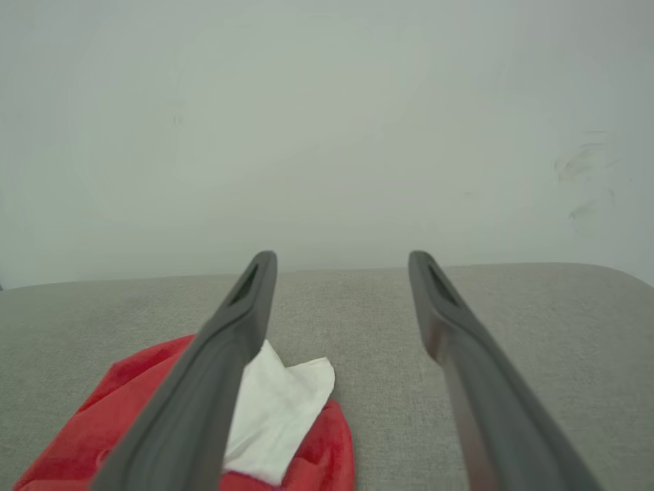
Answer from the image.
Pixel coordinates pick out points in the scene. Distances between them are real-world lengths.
Prompt: From the point at 76,182, how far is the point at 275,77?
Response: Around 0.506 meters

Prompt: Relative to the point at 524,429, how far back does the point at 275,77 sit?
Response: Around 0.542 meters

Prompt: In three-dimensional space, how far apart are the point at 620,397 and the point at 524,429?
Response: Around 0.298 meters

Prompt: Which is farther out, the point at 76,182 or the point at 620,397?
Response: The point at 76,182

Prompt: What is the depth value of the point at 49,316?
Response: Around 0.473 meters

Prompt: 0.3 meters: is the point at 60,180 farther than that from the camera? (Y/N)
Response: Y

Prompt: Depth to the point at 49,203, please.
Response: Around 0.760 meters

